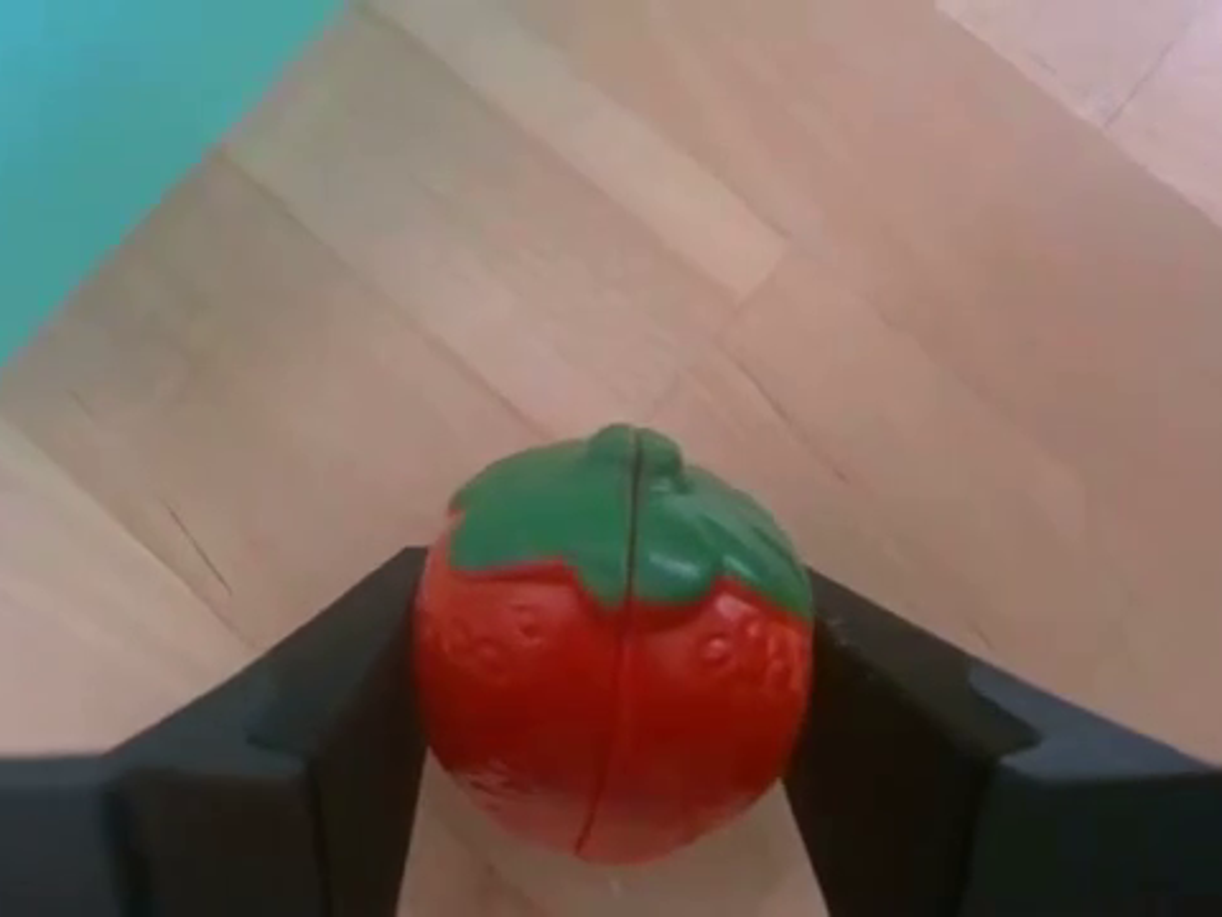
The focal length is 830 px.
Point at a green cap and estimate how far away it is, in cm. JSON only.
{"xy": [574, 518], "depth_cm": 8.1}
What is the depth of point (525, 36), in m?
0.13
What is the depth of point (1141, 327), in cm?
12.5
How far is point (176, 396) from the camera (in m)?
0.12
